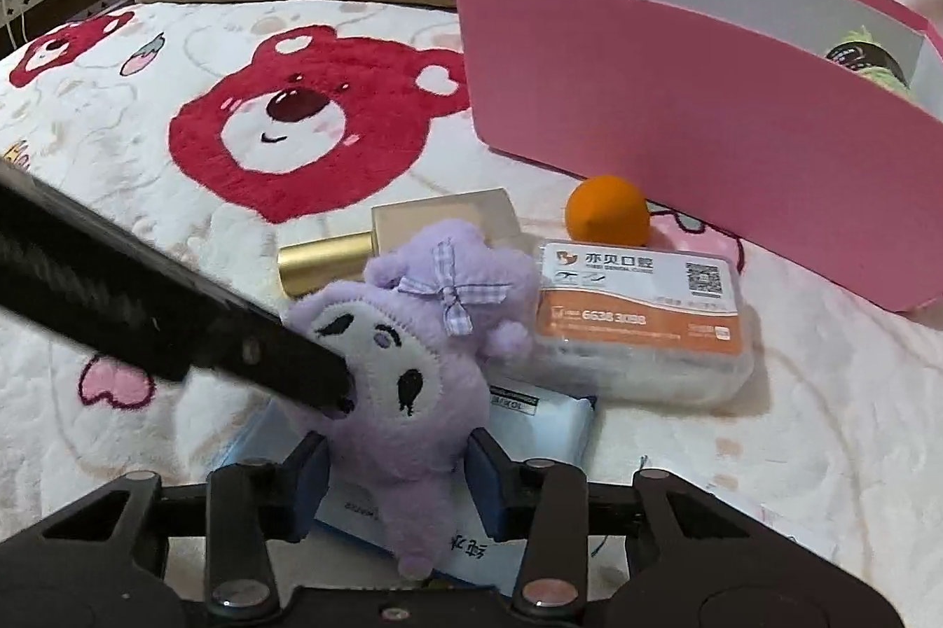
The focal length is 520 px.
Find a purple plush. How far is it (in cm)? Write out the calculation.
Pixel: (437, 305)
Opposite edges: (348, 480), (453, 220)
Span in the image = √((453 − 348)² + (480 − 220)²) = 280 px
Physical span ≈ 8.8 cm
Depth = focal length × physical span / span in the image = 520 × 8.8 / 280 = 16.3 cm
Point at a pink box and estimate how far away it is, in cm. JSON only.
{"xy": [647, 50], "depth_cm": 17.6}
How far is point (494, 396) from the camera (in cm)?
18.2
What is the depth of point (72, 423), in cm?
20.1
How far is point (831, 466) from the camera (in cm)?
14.5
